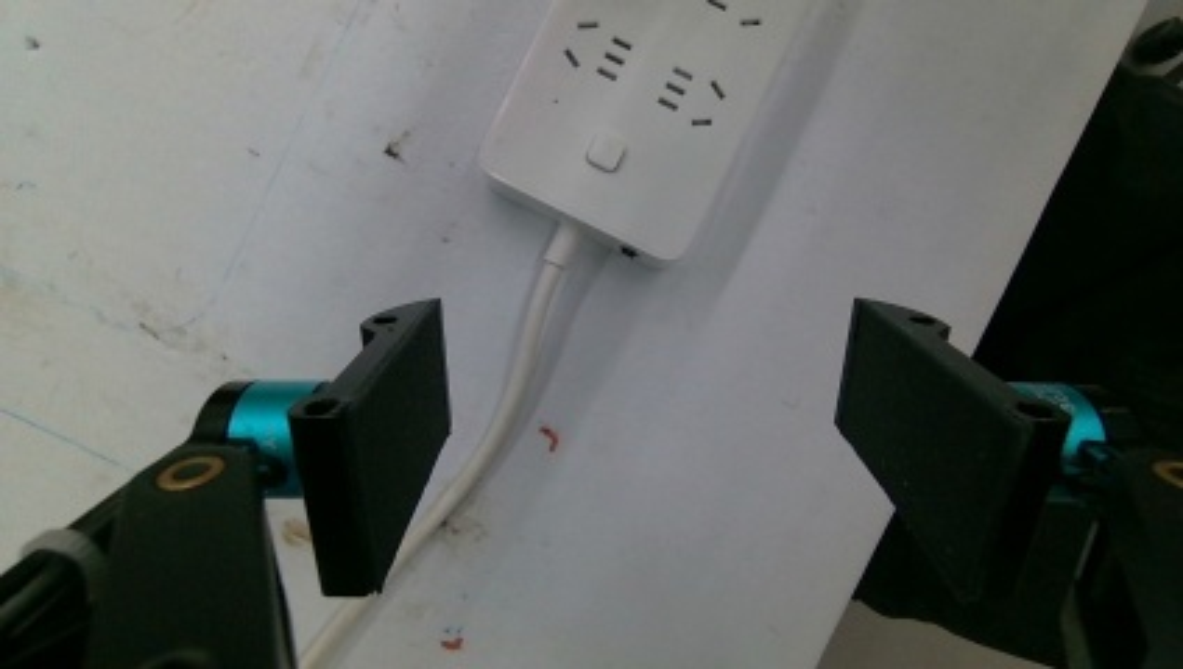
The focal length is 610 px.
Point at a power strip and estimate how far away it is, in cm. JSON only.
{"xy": [643, 82], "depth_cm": 22.5}
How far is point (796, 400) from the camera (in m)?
0.256
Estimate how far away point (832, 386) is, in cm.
25.6
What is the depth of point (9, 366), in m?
0.251
